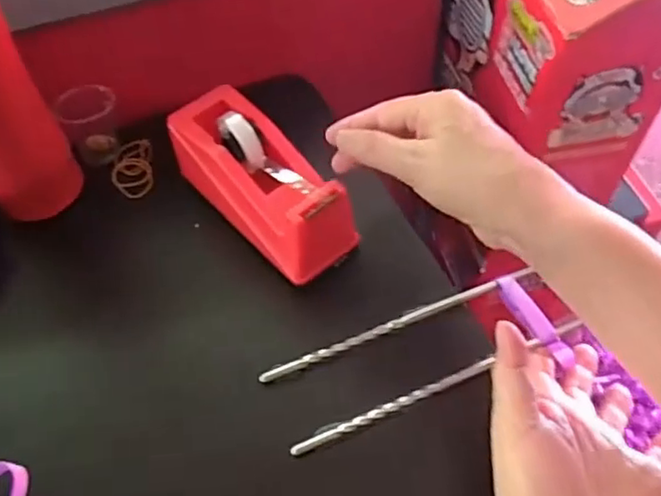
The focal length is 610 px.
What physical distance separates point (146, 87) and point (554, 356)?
1.257ft

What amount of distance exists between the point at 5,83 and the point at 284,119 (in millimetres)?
244

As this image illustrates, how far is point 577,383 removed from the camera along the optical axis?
0.396 metres

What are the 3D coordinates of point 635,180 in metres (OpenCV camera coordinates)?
(0.336, -0.076, 0.710)

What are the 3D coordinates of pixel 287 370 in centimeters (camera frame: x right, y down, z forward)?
(-2.8, 7.7, 39.3)

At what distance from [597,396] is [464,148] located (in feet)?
0.616

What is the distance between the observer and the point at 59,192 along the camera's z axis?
464 millimetres

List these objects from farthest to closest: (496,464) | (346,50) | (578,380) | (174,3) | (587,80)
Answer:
(346,50) → (174,3) → (587,80) → (578,380) → (496,464)

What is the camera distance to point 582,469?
311 millimetres

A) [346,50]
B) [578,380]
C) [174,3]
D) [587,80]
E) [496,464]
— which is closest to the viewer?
[496,464]

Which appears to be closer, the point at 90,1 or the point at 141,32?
the point at 141,32

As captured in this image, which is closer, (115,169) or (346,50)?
(115,169)

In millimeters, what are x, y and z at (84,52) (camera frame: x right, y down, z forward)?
(-198, -157, 473)

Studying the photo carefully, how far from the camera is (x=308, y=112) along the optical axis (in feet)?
1.853

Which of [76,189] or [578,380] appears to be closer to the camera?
[578,380]

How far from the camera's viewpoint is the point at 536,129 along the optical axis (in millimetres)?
494

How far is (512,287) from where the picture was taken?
0.424m

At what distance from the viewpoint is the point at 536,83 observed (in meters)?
0.461

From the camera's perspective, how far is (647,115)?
0.493m

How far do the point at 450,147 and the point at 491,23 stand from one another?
0.251m

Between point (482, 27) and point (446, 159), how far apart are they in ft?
0.877

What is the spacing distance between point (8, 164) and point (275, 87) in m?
0.246

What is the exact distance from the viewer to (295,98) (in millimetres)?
566
